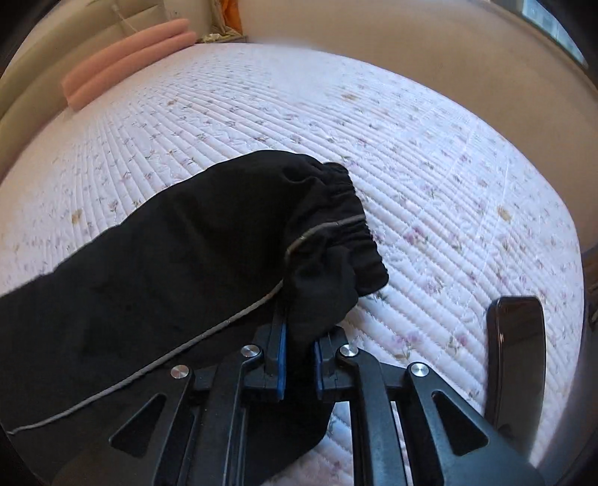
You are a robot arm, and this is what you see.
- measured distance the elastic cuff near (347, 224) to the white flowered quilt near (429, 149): 21 cm.
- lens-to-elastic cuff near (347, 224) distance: 12 cm.
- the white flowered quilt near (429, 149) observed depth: 24 cm.
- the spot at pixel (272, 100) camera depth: 30 cm.
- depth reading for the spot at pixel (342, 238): 12 cm.
